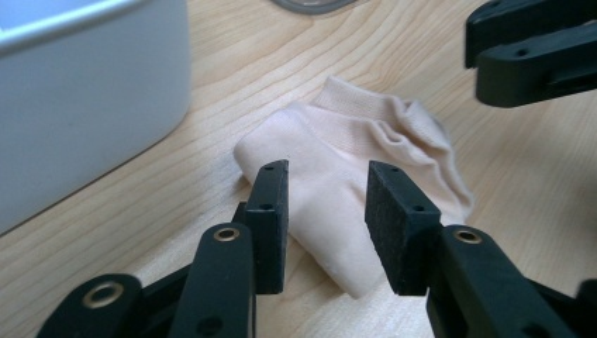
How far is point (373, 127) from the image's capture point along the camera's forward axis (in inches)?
6.46

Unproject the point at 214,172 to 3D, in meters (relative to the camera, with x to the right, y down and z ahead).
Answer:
(-0.041, 0.001, 0.149)

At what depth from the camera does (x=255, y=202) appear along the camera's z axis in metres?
0.07

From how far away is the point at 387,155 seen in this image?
16.5 cm

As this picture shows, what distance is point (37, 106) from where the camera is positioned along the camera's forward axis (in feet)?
0.28

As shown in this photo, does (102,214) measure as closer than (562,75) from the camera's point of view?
No

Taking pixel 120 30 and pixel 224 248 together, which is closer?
pixel 224 248

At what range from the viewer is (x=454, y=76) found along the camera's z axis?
227 millimetres

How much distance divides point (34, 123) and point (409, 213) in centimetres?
10.6

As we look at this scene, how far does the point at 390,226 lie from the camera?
79 mm

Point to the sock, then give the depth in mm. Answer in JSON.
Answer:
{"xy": [352, 141], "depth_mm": 165}

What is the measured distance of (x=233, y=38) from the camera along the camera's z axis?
195 mm

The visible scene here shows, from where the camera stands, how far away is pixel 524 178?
0.633 ft

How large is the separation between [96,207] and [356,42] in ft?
0.62

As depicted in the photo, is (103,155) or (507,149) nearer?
(103,155)

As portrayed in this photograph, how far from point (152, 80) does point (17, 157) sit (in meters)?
0.05

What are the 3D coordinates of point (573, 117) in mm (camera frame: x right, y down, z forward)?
(214, -40, 236)

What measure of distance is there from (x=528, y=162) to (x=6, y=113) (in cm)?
25.9
